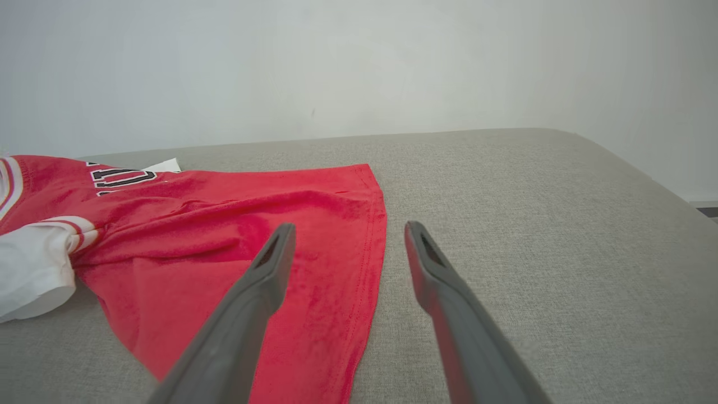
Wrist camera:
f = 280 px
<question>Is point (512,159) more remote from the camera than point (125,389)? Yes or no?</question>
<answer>Yes.</answer>
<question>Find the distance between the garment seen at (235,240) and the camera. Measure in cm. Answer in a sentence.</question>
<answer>The garment seen at (235,240) has a depth from the camera of 22.2 cm.</answer>
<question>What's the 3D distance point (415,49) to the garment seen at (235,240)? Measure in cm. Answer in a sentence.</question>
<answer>Point (415,49) and the garment seen at (235,240) are 51.0 cm apart.</answer>
